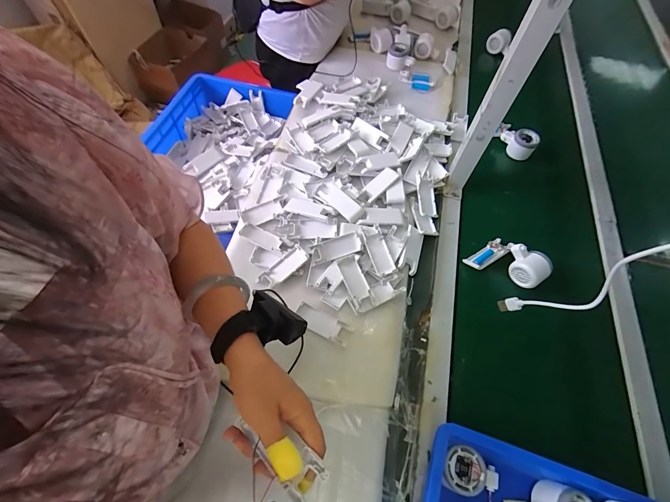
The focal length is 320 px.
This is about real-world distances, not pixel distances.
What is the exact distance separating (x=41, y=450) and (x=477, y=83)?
1406mm

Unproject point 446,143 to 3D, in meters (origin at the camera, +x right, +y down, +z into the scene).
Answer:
(0.277, -0.268, 0.799)

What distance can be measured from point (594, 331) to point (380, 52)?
0.884 m

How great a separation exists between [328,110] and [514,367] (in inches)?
26.57

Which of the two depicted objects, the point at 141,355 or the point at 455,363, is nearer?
the point at 141,355

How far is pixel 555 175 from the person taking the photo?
86.9cm

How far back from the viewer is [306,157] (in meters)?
0.731

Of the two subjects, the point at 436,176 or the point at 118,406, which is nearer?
the point at 118,406

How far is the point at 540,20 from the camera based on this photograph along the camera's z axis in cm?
44.8

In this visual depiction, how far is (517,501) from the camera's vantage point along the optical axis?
0.457 metres

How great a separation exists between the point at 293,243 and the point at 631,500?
60.5 cm

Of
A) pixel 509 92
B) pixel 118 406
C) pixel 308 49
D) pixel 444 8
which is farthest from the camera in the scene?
pixel 444 8

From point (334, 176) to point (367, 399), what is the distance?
0.444m

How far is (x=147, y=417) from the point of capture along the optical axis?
27.9cm

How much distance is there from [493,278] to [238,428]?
0.523m

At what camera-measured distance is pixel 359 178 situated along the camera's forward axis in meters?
0.725

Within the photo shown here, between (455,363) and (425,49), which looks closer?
(455,363)

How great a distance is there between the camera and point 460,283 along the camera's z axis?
24.45 inches

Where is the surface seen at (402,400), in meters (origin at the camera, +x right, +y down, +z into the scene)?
(0.108, 0.240, 0.515)

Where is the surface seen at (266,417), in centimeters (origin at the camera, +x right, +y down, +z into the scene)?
(-6.1, 14.7, 28.5)

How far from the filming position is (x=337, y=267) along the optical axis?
59.3cm

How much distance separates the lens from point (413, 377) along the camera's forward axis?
0.536 metres

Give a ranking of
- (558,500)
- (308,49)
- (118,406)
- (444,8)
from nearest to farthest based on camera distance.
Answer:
(118,406), (558,500), (308,49), (444,8)
